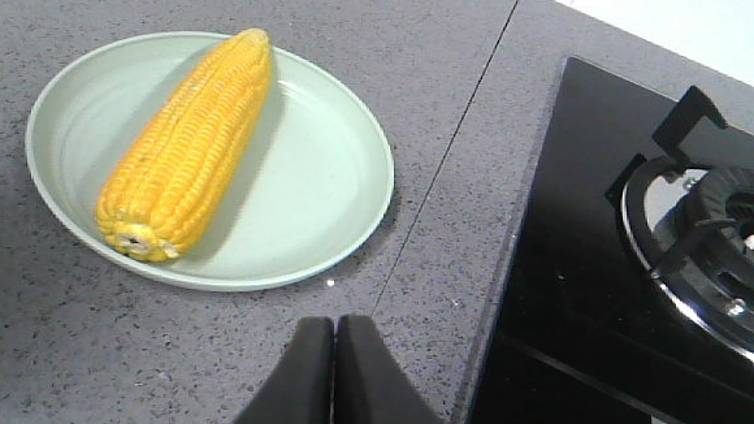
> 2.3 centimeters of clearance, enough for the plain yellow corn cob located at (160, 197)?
nope
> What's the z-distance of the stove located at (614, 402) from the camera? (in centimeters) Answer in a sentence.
Along the camera's viewing axis, the stove located at (614, 402) is 32.0 centimeters out.
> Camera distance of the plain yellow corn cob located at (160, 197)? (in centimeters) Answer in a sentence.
The range from the camera to the plain yellow corn cob located at (160, 197) is 29.6 centimeters.
